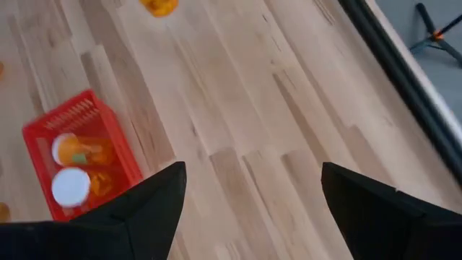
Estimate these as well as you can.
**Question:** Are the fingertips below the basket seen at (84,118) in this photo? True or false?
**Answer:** True.

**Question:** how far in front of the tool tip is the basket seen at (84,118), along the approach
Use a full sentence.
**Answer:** Projected onto the approach axis, the distance from the fingertips to the basket seen at (84,118) comes to 0.240 m.

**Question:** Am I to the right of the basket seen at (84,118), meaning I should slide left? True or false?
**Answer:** true

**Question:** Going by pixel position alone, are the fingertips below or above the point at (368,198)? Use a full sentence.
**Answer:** In the image, the fingertips are above the point at (368,198).

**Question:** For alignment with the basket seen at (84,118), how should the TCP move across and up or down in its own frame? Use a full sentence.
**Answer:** The in-plane displacement from the gripper axis to the basket seen at (84,118) amounts to 0.239 m to the left and 0.050 m down.

